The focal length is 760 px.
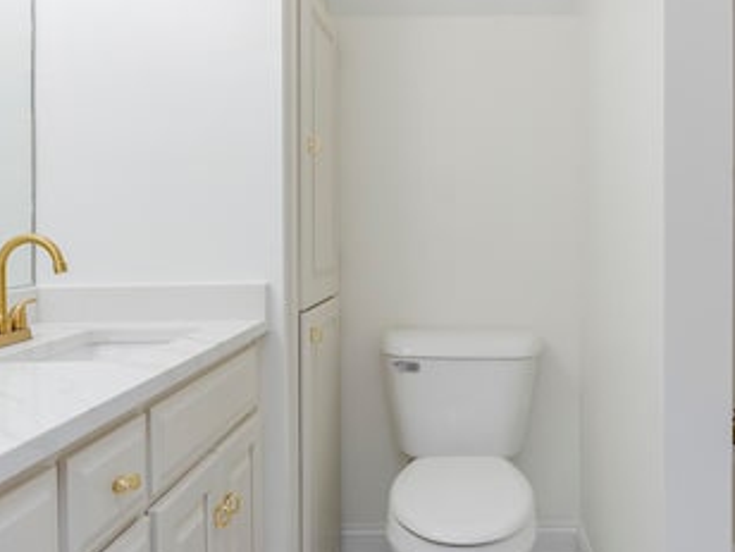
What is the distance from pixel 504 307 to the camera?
7.74 feet

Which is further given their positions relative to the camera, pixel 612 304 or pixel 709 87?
pixel 612 304

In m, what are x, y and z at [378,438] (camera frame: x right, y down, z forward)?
(0.04, 0.52, 2.42)

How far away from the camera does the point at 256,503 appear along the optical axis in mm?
1715

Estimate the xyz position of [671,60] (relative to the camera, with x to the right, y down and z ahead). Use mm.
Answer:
(533, -375, 1271)

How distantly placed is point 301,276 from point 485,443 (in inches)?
29.0

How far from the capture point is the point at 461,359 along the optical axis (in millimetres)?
2132

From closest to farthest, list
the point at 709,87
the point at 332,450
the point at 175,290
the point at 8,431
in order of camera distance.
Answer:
the point at 8,431 < the point at 709,87 < the point at 175,290 < the point at 332,450

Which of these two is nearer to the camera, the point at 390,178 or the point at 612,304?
the point at 612,304

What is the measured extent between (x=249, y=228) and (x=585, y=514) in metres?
1.32

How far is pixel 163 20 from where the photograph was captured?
5.93 feet

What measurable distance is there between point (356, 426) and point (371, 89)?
3.48 ft

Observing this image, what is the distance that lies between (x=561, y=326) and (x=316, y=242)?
846 mm

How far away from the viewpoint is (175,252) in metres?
1.81

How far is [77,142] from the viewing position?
6.05 feet

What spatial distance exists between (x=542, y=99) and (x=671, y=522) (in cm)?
143

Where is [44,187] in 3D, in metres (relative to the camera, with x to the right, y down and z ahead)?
(-0.73, -0.20, 1.85)

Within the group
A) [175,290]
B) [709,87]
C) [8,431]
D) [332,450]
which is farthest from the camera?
[332,450]

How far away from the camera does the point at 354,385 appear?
2.43 meters

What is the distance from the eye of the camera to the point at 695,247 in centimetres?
127

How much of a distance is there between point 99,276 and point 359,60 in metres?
1.05

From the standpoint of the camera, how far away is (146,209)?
1828 mm

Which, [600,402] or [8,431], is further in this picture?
[600,402]
